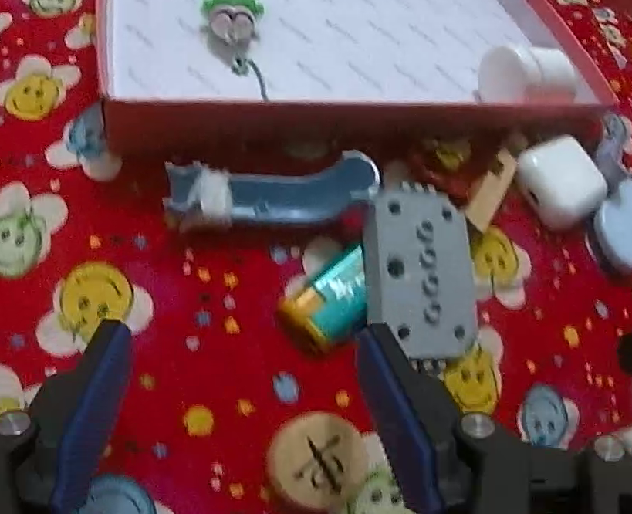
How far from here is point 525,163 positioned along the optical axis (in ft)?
0.69

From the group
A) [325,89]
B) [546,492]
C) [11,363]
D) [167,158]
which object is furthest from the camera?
[325,89]

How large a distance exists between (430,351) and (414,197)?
0.06 metres

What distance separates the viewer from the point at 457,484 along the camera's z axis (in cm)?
6.9

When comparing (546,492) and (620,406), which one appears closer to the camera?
(546,492)

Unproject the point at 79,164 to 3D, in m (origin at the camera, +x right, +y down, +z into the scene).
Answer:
(-0.092, -0.035, 0.165)

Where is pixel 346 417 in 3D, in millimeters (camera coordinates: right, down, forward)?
(11, 54, 152)

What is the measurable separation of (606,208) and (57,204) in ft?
0.84

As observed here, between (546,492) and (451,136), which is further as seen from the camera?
(451,136)

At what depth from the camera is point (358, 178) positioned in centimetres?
16.5

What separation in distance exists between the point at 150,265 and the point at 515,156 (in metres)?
0.17

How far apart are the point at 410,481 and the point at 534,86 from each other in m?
0.20

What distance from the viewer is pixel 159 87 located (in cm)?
18.7

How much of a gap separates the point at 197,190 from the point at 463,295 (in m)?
0.10

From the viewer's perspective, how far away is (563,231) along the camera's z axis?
21.5cm

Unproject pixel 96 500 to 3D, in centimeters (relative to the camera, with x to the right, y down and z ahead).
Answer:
(-6.3, 7.7, 11.9)

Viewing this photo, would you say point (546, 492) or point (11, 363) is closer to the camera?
point (546, 492)

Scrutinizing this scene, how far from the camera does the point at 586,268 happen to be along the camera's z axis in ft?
0.69

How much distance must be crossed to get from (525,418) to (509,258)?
0.228 ft

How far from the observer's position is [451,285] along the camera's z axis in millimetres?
168

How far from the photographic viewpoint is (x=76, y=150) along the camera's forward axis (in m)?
0.17

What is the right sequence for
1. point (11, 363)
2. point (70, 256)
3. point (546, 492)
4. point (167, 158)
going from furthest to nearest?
1. point (167, 158)
2. point (70, 256)
3. point (11, 363)
4. point (546, 492)

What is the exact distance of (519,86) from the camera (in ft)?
0.68
